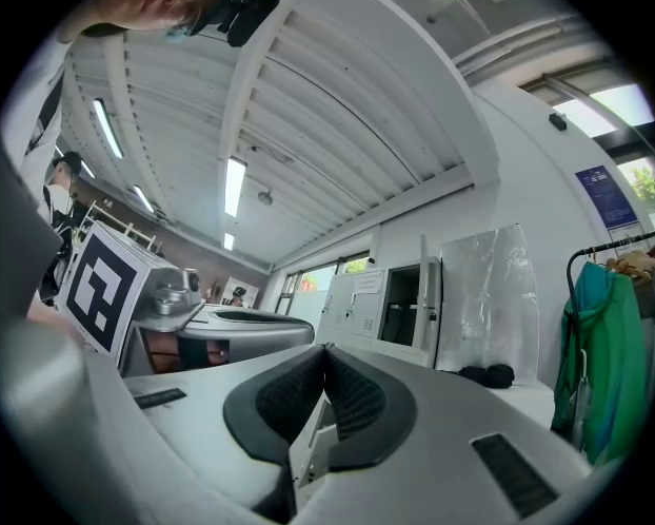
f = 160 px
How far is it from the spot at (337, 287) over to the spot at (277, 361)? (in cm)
About 123.1 centimetres.
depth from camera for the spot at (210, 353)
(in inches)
Depth: 3.2 inches.
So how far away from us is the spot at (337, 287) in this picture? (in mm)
It's roughly 1294 millimetres from the lens.
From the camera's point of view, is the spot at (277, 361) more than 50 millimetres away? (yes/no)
Yes.
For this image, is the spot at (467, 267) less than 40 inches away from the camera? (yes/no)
Yes.
